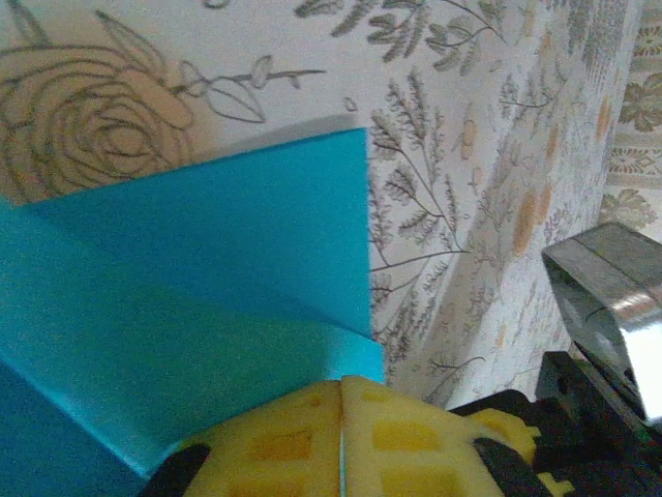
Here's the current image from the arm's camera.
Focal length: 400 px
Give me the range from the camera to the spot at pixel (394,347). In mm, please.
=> Maybe 130 mm.
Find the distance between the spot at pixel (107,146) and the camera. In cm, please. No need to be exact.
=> 5 cm or so.
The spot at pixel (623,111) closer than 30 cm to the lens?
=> no
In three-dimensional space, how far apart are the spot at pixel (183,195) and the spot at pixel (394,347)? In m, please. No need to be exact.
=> Close to 0.09 m.
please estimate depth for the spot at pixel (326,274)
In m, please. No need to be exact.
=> The spot at pixel (326,274) sits about 0.09 m away.
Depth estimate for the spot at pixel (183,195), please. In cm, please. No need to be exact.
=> Approximately 6 cm.
